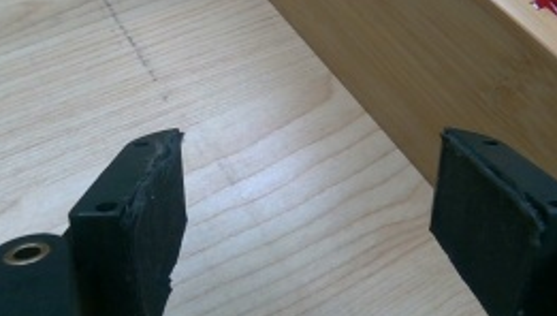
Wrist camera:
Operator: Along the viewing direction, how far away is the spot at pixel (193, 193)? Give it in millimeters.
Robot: 166 millimeters
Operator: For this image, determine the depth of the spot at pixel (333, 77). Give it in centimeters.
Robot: 20.3 centimeters
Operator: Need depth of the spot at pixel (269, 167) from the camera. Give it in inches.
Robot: 6.9 inches
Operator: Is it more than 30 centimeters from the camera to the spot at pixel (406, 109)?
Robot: no
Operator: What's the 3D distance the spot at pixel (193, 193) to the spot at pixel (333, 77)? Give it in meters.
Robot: 0.081 meters
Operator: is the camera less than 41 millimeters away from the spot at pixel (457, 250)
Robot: no
